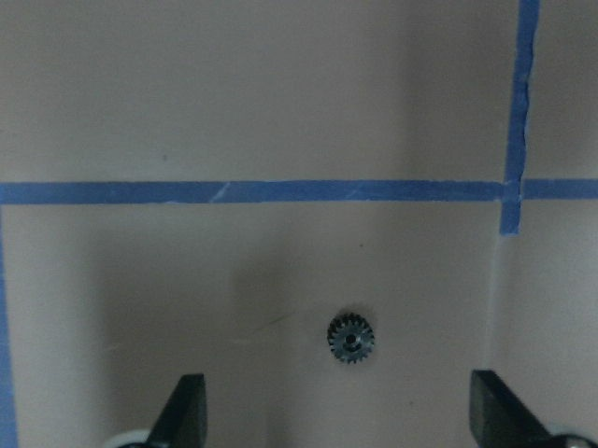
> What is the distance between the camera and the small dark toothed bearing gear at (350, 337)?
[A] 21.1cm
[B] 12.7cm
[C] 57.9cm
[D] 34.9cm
[A]
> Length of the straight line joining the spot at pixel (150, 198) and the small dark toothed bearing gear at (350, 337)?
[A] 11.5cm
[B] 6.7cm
[A]
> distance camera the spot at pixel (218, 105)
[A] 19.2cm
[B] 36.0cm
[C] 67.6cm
[A]
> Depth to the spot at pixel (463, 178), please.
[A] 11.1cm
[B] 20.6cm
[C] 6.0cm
[B]
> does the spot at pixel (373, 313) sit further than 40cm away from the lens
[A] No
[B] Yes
[A]
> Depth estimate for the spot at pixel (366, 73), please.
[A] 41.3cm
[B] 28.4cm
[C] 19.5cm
[C]
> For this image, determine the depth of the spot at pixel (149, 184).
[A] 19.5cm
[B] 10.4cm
[A]
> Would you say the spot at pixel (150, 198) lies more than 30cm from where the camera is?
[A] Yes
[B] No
[B]
